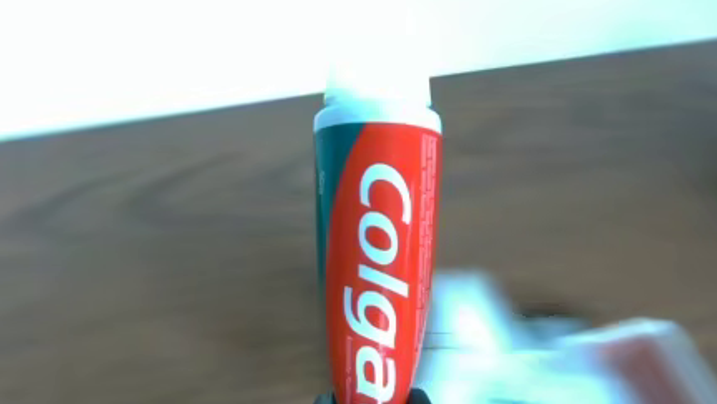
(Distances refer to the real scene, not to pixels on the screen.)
What distance is there between the spot at pixel <54, 321> and the spot at pixel <59, 250>?
62 millimeters
closest to cam between the spot at pixel <626, 276> and the spot at pixel <54, 321>?
the spot at pixel <54, 321>
How far does the camera sit from the spot at pixel <697, 60>?
654 millimeters
what's the gap in depth from the spot at pixel <112, 358> to the spot at pixel <603, 208>
129 millimeters
From where this photo was taken, how far away is the spot at pixel <59, 250>?
415 millimeters
Find the distance between the spot at pixel <84, 363> and the camera.
365 millimeters
How far do you reckon the spot at pixel <84, 363> is from the spot at pixel <112, 358>?
19 millimeters
